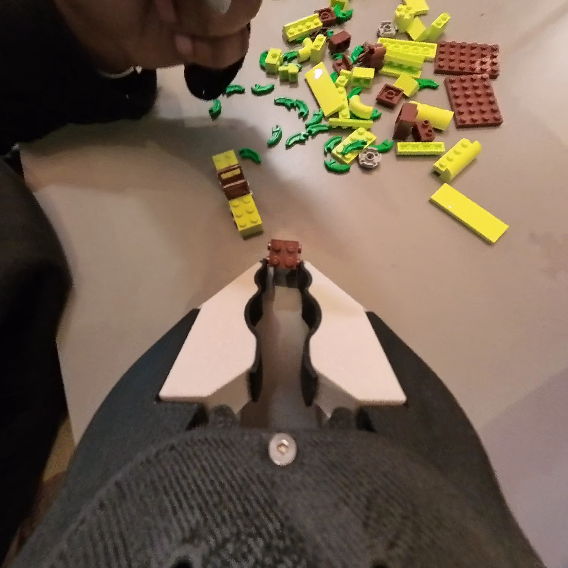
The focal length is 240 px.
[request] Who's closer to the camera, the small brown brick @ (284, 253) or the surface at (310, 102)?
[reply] Pretty sure it's the small brown brick @ (284, 253).
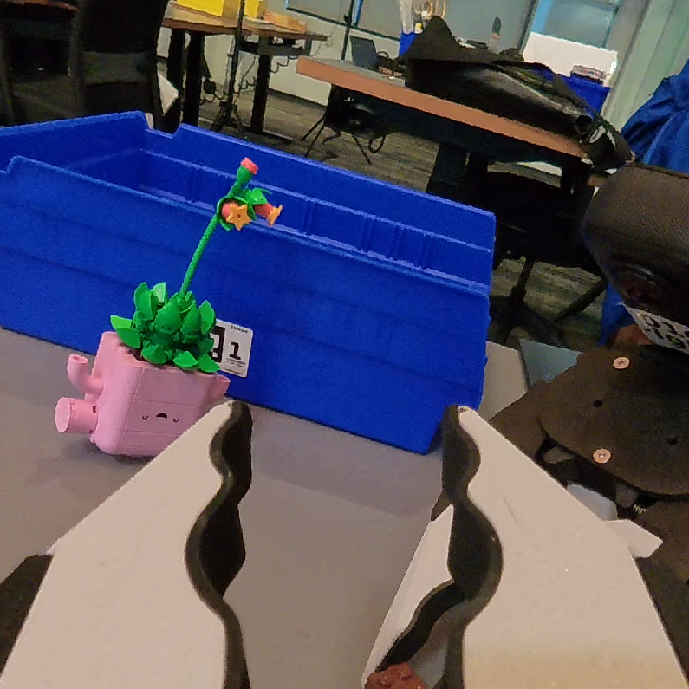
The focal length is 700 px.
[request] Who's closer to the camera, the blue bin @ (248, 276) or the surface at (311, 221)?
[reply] Pretty sure it's the blue bin @ (248, 276).
